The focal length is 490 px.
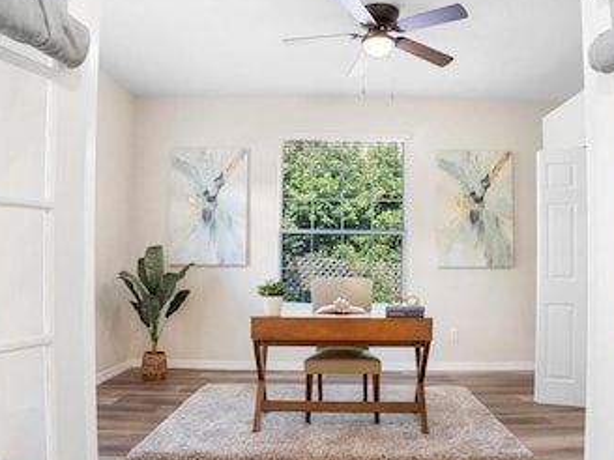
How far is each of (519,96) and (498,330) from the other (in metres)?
2.35

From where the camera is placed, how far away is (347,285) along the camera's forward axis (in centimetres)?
367

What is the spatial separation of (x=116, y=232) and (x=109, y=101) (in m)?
1.19

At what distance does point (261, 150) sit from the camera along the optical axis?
199 inches

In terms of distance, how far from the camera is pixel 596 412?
4.40ft

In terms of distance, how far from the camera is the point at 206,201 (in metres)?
5.02

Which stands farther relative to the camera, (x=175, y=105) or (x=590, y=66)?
(x=175, y=105)

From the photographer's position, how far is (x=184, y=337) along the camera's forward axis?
16.3 ft

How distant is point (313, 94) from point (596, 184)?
3896 mm

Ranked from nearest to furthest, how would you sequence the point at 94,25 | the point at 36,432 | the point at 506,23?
the point at 36,432
the point at 94,25
the point at 506,23

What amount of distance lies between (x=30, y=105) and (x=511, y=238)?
14.7 ft

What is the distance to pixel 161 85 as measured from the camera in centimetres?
482

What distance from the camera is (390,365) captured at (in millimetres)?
4778

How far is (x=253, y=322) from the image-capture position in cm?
303

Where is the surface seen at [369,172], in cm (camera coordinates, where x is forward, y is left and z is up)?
(502, -66, 57)

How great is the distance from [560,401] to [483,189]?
6.97 feet

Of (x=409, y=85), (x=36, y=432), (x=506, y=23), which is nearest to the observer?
(x=36, y=432)

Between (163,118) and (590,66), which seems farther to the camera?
(163,118)

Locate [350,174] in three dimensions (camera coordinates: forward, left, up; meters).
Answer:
(5.03, -0.47, 0.55)

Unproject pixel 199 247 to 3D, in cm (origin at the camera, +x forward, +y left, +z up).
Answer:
(499, 105, -19)

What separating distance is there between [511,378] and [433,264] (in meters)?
1.30

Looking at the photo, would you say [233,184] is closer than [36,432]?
No

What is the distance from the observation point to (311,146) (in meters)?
5.06
